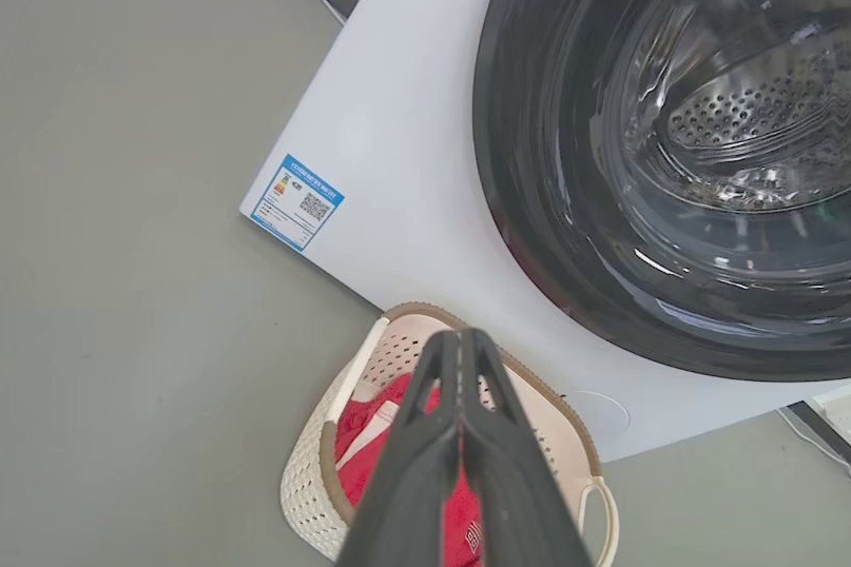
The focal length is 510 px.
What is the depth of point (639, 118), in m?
0.414
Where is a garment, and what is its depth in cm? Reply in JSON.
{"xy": [363, 411], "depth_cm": 52.8}
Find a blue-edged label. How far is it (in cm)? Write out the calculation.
Pixel: (296, 202)
Edges: (269, 185), (322, 225)
Apparent size = sqrt((322 - 269)^2 + (225 - 185)^2) = 66 px
True size: about 6.8 cm
Distance = focal length * true size / apparent size = 510 * 6.8 / 66 = 52.5 cm
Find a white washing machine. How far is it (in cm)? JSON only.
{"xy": [723, 139], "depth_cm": 42.4}
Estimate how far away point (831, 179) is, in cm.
42.7
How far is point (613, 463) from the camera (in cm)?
77.9
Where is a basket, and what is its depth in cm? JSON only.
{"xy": [315, 506], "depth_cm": 40.0}
